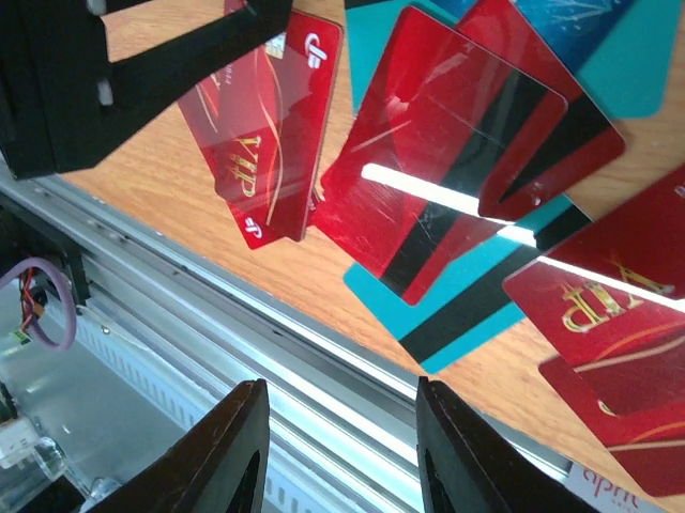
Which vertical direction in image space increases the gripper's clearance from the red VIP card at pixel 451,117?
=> Down.
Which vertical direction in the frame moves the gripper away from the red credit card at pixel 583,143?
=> Down.
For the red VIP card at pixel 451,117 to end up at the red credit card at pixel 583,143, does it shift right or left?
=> Right.
